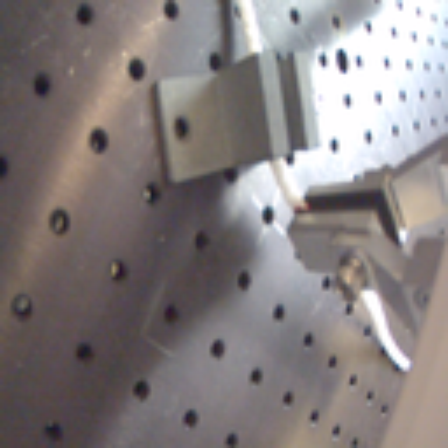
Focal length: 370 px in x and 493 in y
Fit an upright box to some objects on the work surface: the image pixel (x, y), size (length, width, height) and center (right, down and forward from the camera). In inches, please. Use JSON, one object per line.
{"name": "gray metal bracket", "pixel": [264, 106], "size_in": [2.1, 1.1, 1.1], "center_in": [0.2, -1.2, 5.3]}

